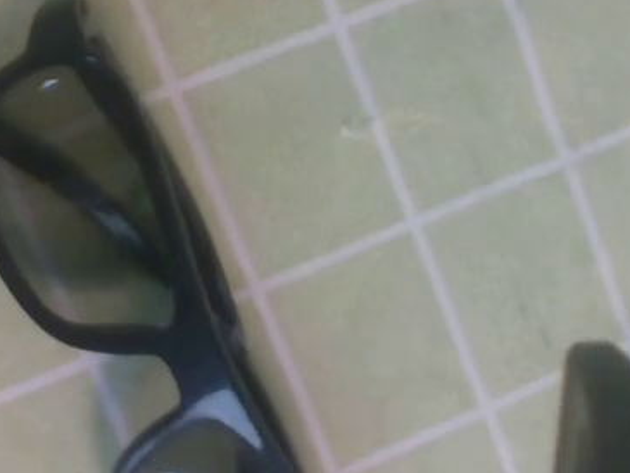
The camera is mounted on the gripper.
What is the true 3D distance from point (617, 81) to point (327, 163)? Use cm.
7.6
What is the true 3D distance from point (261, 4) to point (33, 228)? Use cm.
7.2
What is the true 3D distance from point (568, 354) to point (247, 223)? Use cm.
8.7
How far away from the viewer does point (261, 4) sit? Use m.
0.242
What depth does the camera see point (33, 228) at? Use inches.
9.0
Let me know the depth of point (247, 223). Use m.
0.245
